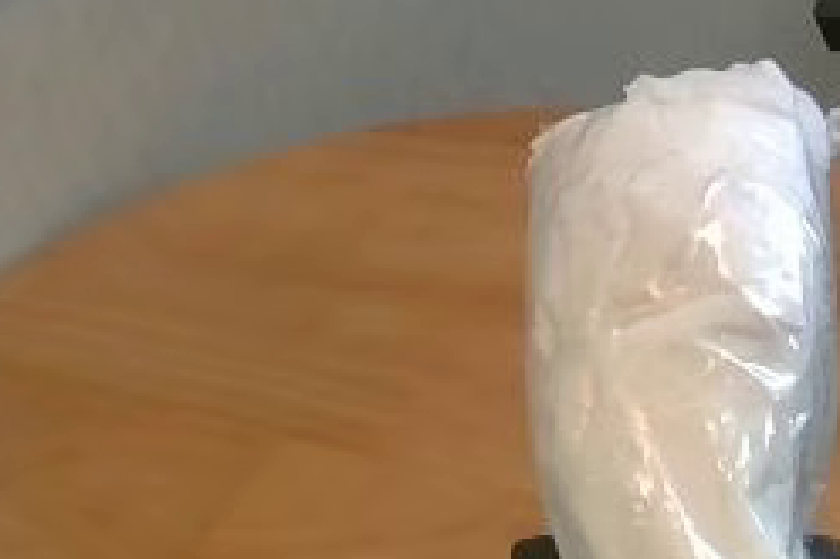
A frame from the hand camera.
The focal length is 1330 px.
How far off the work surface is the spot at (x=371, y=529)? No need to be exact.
0 mm
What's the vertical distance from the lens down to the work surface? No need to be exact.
352 mm
